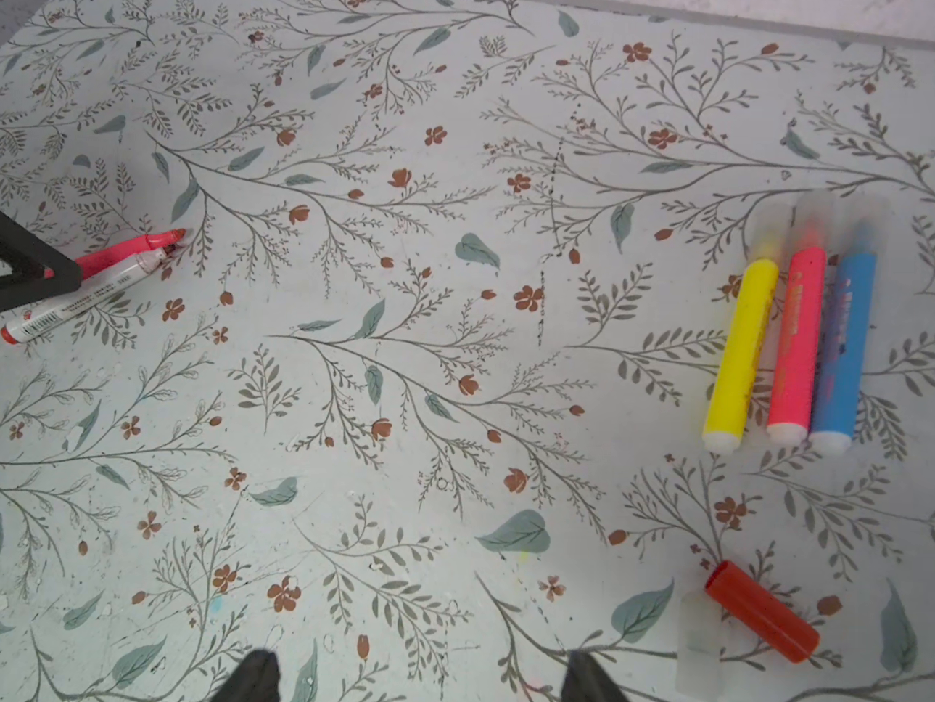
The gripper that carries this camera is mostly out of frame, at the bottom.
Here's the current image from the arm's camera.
### Should the jaws be shifted right to match up with the red pen cap at <732, 587>? Write 1 for yes and 0 for no.
1

### How far away from the fingertips is the blue pen at <853, 288>?
27.1 centimetres

### Please state the horizontal and vertical adjustment that aligns the gripper's axis with the translucent plastic cap at <814, 215>.
right by 20.7 centimetres, up by 5.5 centimetres

### The pink plastic pen at <795, 372> - right of the hand or not? Write 1 for yes and 0 for no.
1

### What is the depth value of the red pen cap at <732, 587>?
20.2 centimetres

### What's the spacing between the jaw tips and the yellow plastic pen at <727, 415>?
19.7 centimetres

### Would the translucent plastic cap at <814, 215> remain out ahead of the end effector after it moves 40 centimetres forward? Write 1 for yes and 0 for no.
0

